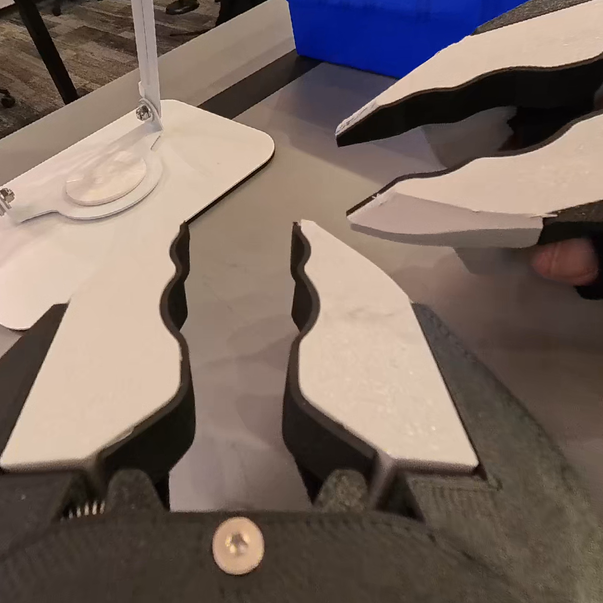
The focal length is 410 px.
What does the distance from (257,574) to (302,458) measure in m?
0.030

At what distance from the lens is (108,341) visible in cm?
7.8

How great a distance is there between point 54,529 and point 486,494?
5.8 centimetres

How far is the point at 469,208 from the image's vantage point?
0.126m

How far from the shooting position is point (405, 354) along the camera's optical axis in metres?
0.085

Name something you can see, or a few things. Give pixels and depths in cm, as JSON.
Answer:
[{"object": "bare grey table", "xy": [546, 406], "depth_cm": 18.6}, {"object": "stand", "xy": [175, 173], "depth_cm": 28.8}]

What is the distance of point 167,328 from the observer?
0.272ft

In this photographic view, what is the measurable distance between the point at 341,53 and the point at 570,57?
280 millimetres

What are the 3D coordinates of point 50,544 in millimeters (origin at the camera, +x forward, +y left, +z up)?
(48, 30, -28)

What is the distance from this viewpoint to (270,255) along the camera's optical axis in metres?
0.241

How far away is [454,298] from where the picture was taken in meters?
0.218

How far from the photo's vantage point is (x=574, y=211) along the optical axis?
118mm

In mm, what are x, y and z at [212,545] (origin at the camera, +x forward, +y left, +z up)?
(52, 11, -29)

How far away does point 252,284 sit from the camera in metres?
0.229
